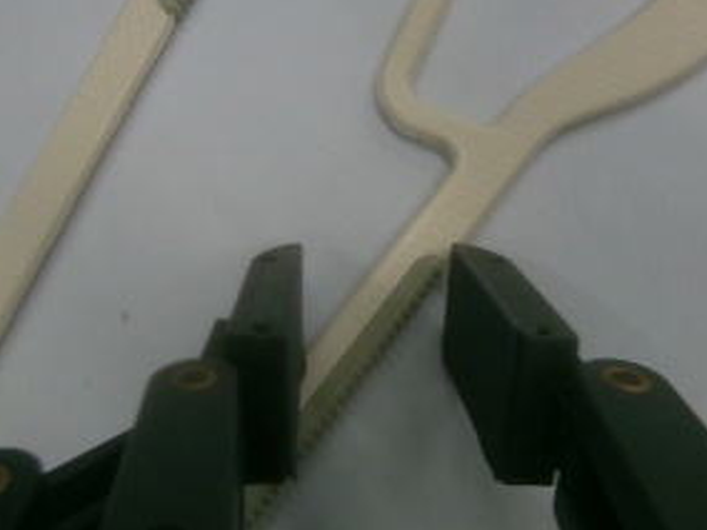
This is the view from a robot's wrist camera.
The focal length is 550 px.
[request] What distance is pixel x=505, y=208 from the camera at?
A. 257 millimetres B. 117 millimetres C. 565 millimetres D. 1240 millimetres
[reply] B.
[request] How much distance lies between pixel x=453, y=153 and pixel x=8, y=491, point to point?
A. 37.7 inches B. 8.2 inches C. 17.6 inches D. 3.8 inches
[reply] D.
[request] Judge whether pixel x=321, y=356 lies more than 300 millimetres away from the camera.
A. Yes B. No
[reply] B.
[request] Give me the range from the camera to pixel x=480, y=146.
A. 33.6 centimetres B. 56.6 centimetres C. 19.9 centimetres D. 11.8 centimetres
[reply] D.
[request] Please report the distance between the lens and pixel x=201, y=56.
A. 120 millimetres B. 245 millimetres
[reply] A.
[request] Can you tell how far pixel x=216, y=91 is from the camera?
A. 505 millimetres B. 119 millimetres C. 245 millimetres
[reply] B.
